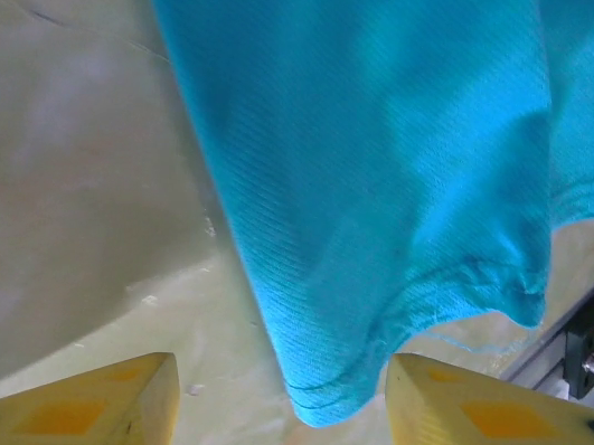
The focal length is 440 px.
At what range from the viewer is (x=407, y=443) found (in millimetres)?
84

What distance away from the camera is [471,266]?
150 millimetres

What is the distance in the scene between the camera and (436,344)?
19.5cm

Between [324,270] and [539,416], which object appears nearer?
[539,416]

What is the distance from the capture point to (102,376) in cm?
7.8

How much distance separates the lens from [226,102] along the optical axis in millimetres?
99

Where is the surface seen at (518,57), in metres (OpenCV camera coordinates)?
(0.060, -0.045, 0.120)

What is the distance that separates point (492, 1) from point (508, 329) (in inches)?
6.72

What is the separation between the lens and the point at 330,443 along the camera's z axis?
0.17 meters

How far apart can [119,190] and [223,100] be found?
1.22 inches

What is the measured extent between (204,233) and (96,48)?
49mm

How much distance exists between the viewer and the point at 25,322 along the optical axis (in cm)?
9.3

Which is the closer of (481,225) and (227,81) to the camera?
(227,81)

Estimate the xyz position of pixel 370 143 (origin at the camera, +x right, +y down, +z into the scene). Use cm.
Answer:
(2.1, -2.3, 12.7)

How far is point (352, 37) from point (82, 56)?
0.218 feet

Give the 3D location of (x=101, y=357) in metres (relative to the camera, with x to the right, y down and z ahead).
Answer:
(-0.048, 0.033, 0.106)

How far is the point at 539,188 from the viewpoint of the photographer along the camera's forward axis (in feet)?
0.43

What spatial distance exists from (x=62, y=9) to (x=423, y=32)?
9.0 centimetres

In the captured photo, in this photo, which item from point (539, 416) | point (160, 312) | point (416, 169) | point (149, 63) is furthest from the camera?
point (416, 169)

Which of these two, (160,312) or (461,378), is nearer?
(461,378)

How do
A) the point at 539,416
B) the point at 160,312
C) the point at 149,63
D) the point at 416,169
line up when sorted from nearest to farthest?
the point at 539,416
the point at 149,63
the point at 160,312
the point at 416,169

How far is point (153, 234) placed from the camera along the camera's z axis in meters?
0.10

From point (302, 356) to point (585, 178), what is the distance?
0.16 metres
